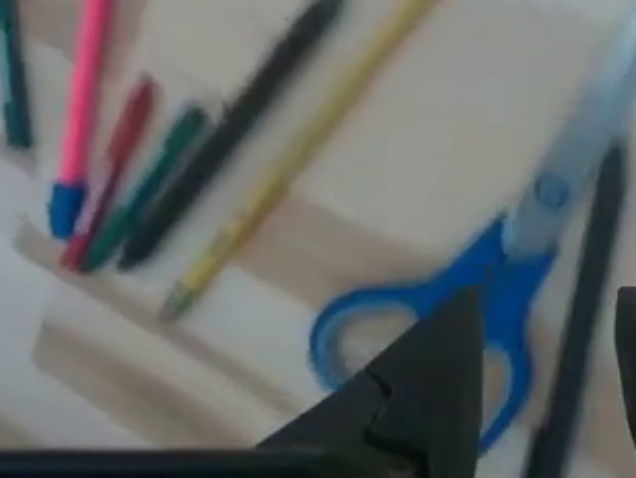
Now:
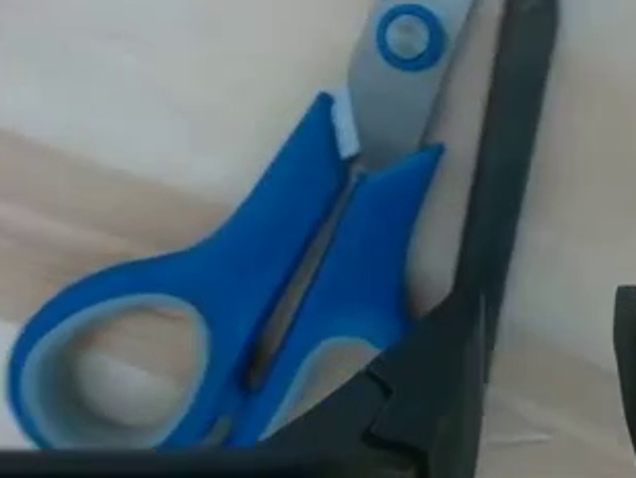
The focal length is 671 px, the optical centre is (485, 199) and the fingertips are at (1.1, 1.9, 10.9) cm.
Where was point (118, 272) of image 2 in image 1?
[373, 292]
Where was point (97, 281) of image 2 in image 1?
[365, 294]
